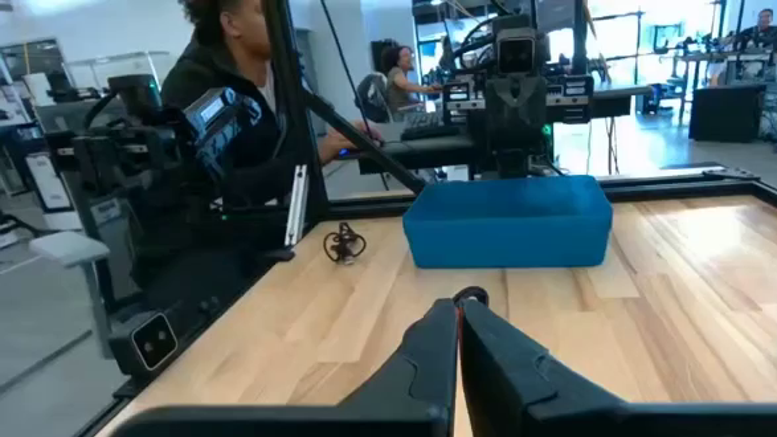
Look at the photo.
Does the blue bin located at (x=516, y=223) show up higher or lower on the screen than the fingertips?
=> higher
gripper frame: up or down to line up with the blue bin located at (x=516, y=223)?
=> down
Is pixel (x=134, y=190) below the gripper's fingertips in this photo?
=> no
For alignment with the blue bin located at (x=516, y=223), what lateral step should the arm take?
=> 9.5 cm to the right
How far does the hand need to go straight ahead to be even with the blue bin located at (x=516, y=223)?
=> 37.0 cm
